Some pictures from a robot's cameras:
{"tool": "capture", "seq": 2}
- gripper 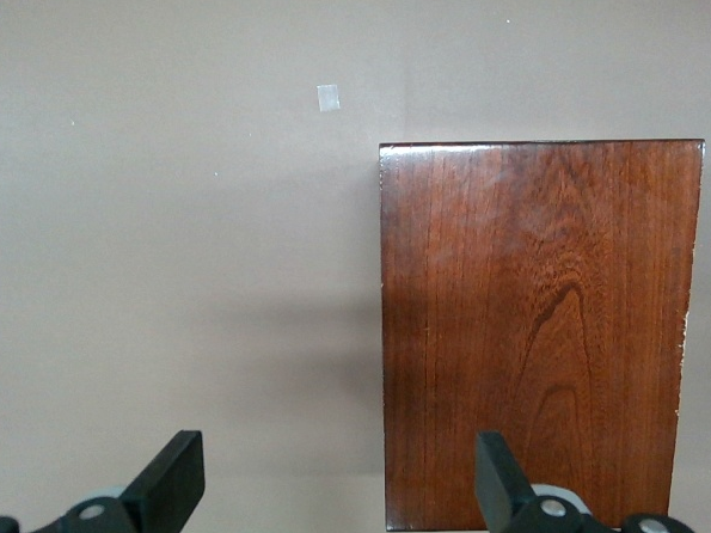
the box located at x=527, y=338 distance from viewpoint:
38 centimetres
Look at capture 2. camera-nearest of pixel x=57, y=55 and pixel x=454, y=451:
pixel x=454, y=451
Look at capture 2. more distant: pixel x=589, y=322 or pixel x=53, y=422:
pixel x=53, y=422
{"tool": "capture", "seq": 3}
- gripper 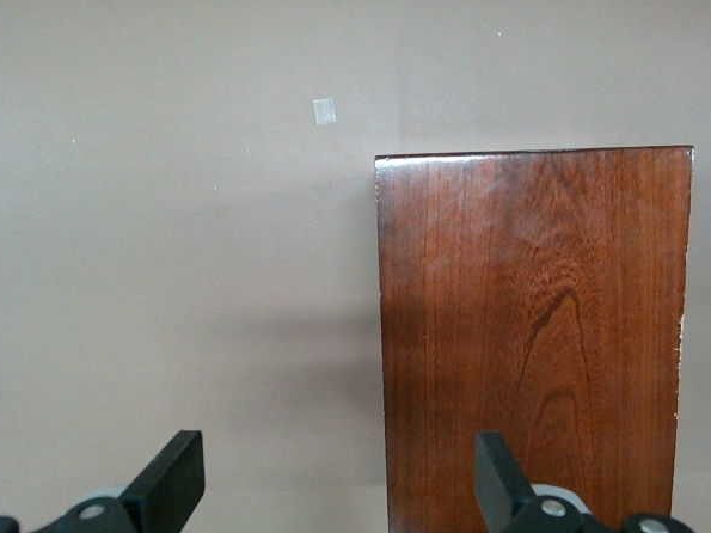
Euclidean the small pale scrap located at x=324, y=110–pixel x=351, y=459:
46 centimetres
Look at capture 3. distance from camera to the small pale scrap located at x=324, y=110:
57 centimetres
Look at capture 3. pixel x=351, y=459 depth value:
62 centimetres
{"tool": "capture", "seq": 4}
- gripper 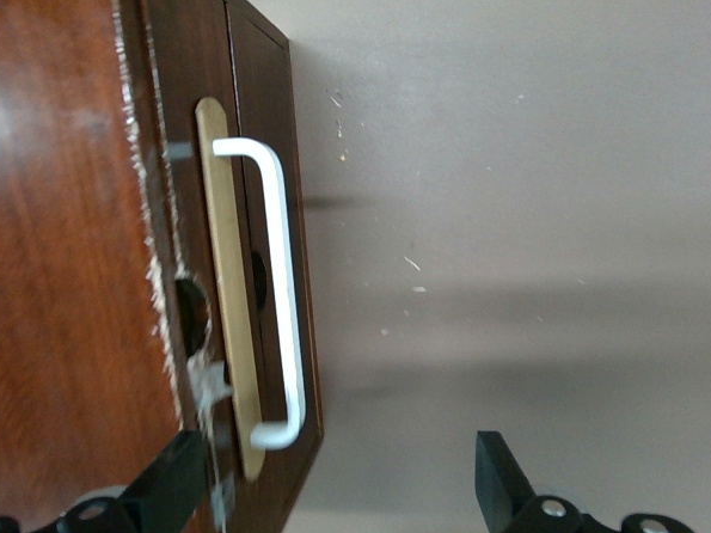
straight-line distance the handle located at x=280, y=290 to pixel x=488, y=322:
21 centimetres
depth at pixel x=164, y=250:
19 centimetres
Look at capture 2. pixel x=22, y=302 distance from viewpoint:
61 centimetres
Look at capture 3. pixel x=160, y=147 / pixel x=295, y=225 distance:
19 centimetres
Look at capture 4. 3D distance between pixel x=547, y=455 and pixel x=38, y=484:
36 centimetres
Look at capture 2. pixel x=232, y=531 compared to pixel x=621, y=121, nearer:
pixel x=621, y=121
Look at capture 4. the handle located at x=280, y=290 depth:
23 centimetres
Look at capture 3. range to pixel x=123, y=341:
61 centimetres
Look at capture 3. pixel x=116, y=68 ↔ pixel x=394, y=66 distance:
34 centimetres
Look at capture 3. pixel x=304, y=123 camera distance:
57 centimetres
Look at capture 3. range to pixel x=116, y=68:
57 centimetres
